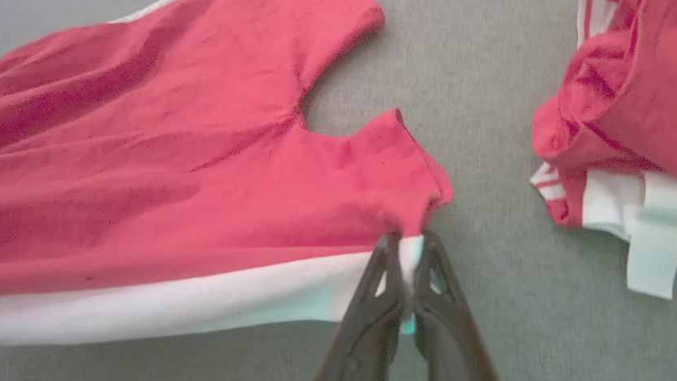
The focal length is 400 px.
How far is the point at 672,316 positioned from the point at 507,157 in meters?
0.11

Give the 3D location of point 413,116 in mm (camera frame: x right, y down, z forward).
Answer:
(45, -44, 237)

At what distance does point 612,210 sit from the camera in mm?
162

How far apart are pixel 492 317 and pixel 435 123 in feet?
0.38

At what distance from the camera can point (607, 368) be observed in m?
0.16

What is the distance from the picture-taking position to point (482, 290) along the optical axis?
186 millimetres

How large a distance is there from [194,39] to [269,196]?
168 mm

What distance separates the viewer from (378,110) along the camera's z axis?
24.5 centimetres

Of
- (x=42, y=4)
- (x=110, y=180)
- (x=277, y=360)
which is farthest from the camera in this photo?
(x=42, y=4)

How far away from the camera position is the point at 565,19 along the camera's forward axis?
0.24 meters

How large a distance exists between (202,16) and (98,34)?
0.241 ft

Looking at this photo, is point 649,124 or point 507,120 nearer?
point 649,124

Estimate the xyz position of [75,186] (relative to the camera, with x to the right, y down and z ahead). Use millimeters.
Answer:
(-140, -1, 237)

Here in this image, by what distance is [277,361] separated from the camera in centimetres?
20.5

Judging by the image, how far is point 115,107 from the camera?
28.6 centimetres

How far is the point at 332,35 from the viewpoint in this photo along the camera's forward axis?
279 millimetres

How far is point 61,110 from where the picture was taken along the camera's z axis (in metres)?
0.30

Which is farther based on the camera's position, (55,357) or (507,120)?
(55,357)

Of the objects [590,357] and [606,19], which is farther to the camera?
[606,19]

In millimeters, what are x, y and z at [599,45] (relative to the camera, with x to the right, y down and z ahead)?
(130, -73, 184)

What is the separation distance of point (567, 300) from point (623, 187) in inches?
2.33

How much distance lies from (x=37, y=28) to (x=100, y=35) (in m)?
0.15

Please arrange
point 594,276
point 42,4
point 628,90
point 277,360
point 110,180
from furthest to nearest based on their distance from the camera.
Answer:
1. point 42,4
2. point 110,180
3. point 277,360
4. point 594,276
5. point 628,90
